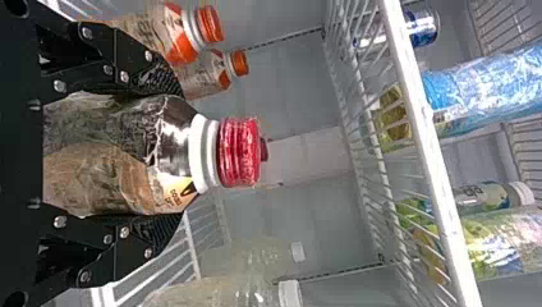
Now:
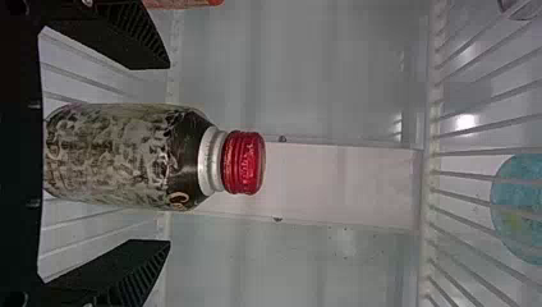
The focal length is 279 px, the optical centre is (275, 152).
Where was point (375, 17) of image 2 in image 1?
[299, 63]
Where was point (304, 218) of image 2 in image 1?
[294, 178]
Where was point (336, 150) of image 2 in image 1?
[300, 137]
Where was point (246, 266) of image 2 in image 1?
[271, 215]
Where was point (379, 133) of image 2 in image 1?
[319, 122]
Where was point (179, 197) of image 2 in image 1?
moved
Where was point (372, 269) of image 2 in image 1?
[337, 194]
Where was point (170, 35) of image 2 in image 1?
[192, 102]
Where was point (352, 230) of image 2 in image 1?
[320, 177]
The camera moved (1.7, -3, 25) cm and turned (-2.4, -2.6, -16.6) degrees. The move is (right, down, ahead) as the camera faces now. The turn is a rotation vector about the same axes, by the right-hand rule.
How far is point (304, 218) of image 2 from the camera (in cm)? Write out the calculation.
Match in image 1: (294, 178)
Lens distortion: small
With the camera's turn undone = (294, 178) rotated by (2.4, 2.6, 16.6) degrees = (300, 173)
Shift in y = 173 − 218 = -45 px
Pixels from centre = 173 − 152 = 21 px
Depth = (focal length × move down − pixels from centre × move ahead) ÷ shift = (279 × (-3) − 21 × 25) ÷ (-45) = (-837 − 525) ÷ (-45) = -1362 ÷ (-45) = 30.3 cm
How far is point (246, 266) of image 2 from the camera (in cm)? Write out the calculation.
Match in image 1: (271, 215)
Lens distortion: small
With the camera's turn undone = (271, 215) rotated by (2.4, 2.6, 16.6) degrees = (267, 201)
Shift in y = 201 − 266 = -65 px
Pixels from centre = 201 − 152 = 49 px
Depth = (focal length × move down − pixels from centre × move ahead) ÷ shift = (279 × (-3) − 49 × 25) ÷ (-65) = (-837 − 1225) ÷ (-65) = -2062 ÷ (-65) = 31.7 cm
